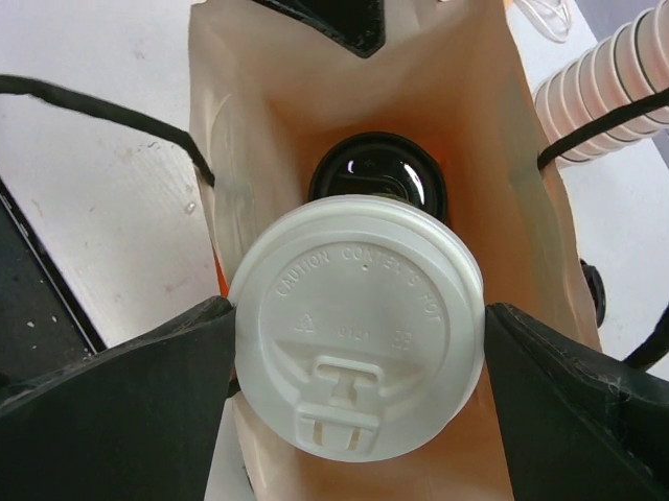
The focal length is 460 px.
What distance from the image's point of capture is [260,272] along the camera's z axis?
0.14 m

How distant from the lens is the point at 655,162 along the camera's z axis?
0.60m

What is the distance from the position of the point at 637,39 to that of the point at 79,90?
432 millimetres

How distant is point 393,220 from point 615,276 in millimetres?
528

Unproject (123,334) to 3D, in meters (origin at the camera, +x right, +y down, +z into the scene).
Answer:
(-0.164, 0.066, 0.366)

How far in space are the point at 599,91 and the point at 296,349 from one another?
1.066ft

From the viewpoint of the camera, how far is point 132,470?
0.277ft

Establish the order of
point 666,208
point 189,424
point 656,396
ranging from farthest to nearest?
1. point 666,208
2. point 189,424
3. point 656,396

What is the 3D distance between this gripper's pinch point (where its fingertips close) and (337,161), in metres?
0.11

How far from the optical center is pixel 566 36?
582 mm

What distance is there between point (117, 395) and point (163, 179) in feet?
1.13

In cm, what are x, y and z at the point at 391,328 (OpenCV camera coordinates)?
(1.7, 2.3, 13.5)

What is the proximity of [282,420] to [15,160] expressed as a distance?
13.43 inches

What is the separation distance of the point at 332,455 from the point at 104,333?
0.920 feet

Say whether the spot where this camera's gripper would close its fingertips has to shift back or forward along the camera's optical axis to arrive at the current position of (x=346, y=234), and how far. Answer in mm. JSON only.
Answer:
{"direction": "back", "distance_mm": 21}

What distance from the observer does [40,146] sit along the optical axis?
0.37 m

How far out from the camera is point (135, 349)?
96 mm

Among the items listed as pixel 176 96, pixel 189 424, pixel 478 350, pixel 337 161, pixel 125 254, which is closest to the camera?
pixel 189 424

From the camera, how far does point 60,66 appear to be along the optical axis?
387 mm

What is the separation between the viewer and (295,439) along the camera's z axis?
0.15m

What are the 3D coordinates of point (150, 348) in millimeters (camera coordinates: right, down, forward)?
(-38, 20, 97)

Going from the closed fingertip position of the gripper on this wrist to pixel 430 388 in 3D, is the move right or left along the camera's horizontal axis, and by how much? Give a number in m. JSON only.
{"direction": "right", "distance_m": 0.021}

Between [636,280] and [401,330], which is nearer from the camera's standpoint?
[401,330]

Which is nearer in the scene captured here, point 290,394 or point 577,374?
point 577,374

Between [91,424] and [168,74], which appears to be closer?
[91,424]

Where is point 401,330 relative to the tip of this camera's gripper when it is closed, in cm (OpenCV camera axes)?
(1.2, 0.6, -1.4)

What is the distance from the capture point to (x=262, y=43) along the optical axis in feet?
0.61
